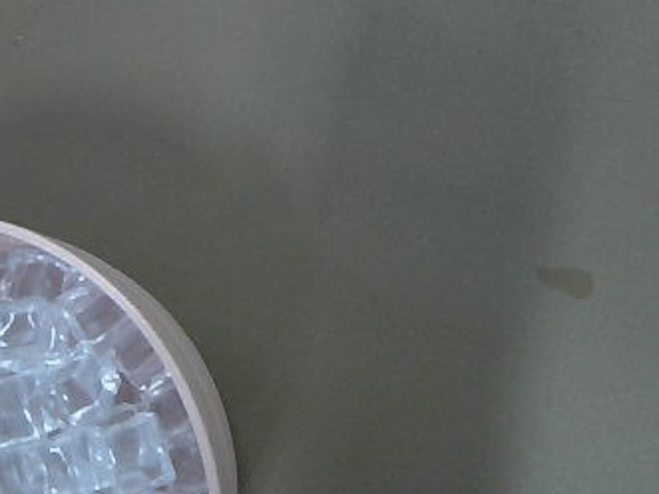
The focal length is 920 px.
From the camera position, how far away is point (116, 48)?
15.43 inches

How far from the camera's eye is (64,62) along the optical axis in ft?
1.30

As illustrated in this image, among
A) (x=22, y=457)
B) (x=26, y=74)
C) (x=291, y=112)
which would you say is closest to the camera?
(x=22, y=457)

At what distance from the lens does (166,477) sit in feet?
1.09

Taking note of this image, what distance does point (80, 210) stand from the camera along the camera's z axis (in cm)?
39.9

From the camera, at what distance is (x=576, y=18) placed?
1.149 ft

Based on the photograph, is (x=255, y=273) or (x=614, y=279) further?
(x=255, y=273)

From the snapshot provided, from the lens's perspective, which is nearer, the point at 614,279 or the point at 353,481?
the point at 614,279

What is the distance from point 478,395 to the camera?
0.37m

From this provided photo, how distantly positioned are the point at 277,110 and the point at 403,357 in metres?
0.11

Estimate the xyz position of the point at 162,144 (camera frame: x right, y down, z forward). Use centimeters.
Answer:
(-7.1, -4.4, 38.9)

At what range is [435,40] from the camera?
0.36 meters

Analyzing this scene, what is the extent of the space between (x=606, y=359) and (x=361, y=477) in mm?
108

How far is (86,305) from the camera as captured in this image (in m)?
0.34

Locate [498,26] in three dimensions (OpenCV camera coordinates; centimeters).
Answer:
(6.7, -8.7, 35.7)

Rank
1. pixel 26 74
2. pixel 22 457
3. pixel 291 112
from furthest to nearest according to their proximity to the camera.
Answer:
pixel 26 74 → pixel 291 112 → pixel 22 457

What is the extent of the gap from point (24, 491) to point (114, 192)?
125mm

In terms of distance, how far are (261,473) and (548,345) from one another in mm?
128

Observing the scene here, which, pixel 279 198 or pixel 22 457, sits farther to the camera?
pixel 279 198

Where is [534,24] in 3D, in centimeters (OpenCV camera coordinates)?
(8.0, -8.7, 35.4)

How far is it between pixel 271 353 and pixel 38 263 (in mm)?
100

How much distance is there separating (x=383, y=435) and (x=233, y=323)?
0.249 feet

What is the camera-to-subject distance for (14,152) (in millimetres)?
405
